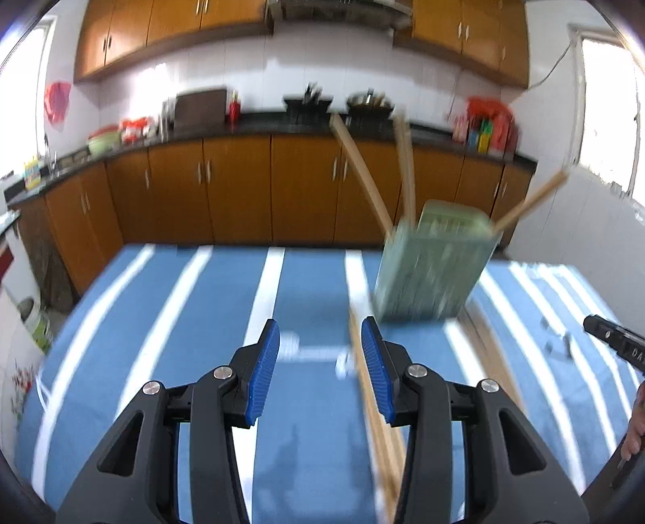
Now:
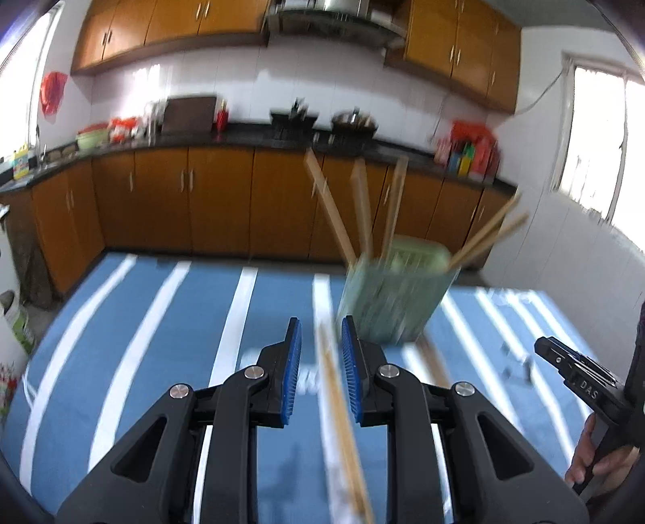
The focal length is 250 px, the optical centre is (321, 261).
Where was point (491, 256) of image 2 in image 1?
[516, 233]
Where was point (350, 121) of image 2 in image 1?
[365, 102]
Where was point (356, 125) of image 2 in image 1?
[371, 106]
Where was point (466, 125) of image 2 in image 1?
[481, 102]
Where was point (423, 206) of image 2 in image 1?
[446, 184]
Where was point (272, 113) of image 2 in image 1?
[286, 99]
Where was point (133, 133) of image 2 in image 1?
[145, 132]
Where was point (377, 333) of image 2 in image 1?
[419, 308]
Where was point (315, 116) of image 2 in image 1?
[329, 99]
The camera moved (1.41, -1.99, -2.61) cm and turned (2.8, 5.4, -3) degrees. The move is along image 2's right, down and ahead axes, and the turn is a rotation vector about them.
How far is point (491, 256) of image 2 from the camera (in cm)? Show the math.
In image 1: (516, 233)
Lens distortion: too large to triangulate
Depth ≈ 181.6 cm
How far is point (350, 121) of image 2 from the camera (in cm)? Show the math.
In image 1: (365, 102)
Lens distortion: too large to triangulate
Depth ≈ 136.2 cm
